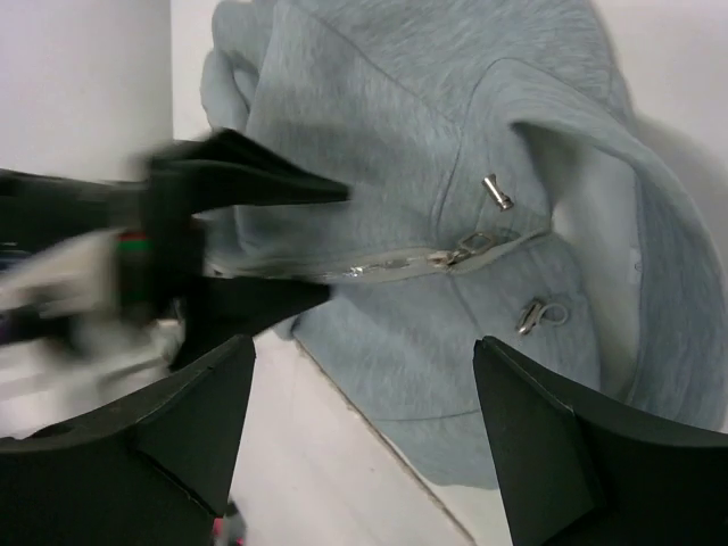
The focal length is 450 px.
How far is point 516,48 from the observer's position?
10.17 inches

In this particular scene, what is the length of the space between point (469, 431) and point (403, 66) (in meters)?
0.26

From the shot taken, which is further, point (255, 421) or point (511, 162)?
point (255, 421)

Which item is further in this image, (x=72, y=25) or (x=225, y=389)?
(x=72, y=25)

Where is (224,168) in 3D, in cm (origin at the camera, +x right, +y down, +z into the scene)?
(-6.4, -4.8, 19.4)

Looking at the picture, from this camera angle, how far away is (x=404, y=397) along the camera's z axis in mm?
335

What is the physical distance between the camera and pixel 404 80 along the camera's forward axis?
1.013ft

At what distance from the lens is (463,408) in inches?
11.92

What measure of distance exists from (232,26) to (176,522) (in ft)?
1.72

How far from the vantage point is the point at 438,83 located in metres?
0.29

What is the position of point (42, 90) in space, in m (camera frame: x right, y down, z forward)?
(-0.543, -0.310, 0.728)

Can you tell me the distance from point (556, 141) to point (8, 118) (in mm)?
856

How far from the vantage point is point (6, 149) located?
2.427 ft

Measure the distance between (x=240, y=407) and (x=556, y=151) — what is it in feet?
0.76

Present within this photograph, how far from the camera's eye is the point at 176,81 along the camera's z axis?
75.0 cm

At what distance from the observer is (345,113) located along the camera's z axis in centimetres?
33.8

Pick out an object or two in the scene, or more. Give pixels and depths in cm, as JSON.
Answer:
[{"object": "jacket", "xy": [455, 135], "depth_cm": 28.6}, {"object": "slider", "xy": [466, 247], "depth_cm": 28.4}]

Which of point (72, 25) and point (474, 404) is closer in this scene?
point (474, 404)
